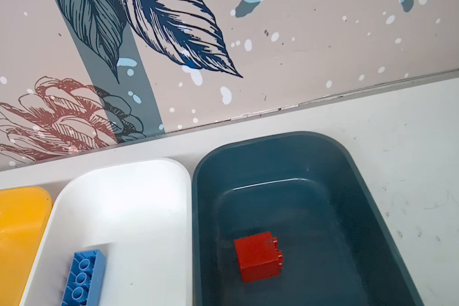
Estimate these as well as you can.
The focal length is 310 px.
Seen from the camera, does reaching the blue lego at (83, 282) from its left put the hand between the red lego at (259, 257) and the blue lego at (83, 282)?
no
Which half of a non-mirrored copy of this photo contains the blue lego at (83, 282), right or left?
left
